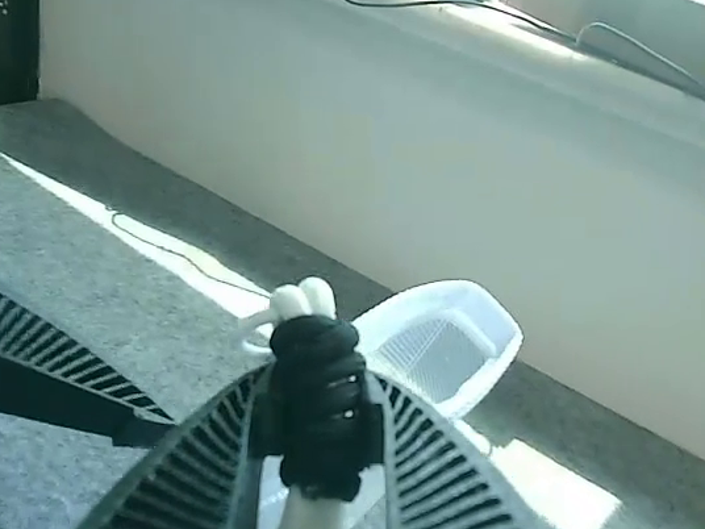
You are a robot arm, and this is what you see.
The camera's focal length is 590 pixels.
real distance pixel (447, 45) to pixel (318, 392) - 41.8 cm.
distance from camera to pixel (329, 278) - 59.4 cm.
measured distance pixel (520, 51) to pixel (236, 241) - 32.2 cm.
camera depth of pixel (447, 45) - 47.4 cm.
pixel (204, 66) range from camera - 62.8 cm.
